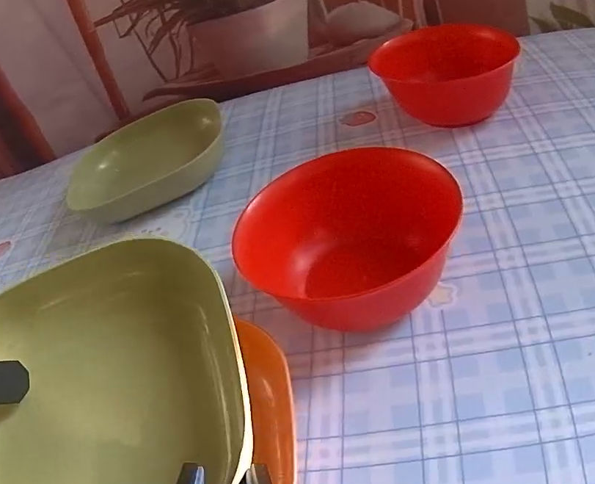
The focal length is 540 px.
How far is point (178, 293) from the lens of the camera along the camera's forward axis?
0.194 meters

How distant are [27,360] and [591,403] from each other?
24.0cm

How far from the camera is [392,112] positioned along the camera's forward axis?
43.5cm

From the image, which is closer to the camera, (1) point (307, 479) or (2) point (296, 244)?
(1) point (307, 479)

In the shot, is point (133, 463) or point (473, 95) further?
point (473, 95)

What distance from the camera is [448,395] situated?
231 mm

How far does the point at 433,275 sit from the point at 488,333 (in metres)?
0.043

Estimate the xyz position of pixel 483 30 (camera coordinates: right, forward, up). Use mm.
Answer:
(150, 400, 173)

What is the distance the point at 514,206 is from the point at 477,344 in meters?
0.104

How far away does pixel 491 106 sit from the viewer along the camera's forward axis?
36.9 centimetres

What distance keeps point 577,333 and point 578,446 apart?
0.191ft

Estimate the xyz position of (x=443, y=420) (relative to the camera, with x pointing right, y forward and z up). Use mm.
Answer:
(64, 222, -74)

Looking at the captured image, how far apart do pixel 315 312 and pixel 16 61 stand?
1.925 feet

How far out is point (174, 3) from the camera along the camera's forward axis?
23.11 inches

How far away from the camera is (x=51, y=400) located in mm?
194

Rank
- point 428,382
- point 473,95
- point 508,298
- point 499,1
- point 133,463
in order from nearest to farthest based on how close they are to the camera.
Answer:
point 133,463 < point 428,382 < point 508,298 < point 473,95 < point 499,1

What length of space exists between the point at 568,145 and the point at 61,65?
0.578 metres

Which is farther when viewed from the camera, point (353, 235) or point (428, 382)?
point (353, 235)

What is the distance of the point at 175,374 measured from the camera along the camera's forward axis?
18.3cm

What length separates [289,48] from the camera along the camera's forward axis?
62.4 centimetres

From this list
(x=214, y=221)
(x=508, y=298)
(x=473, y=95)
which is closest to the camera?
(x=508, y=298)

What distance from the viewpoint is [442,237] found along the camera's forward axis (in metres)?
0.265

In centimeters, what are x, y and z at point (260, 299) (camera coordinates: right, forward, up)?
(-2.1, 31.3, -3.3)
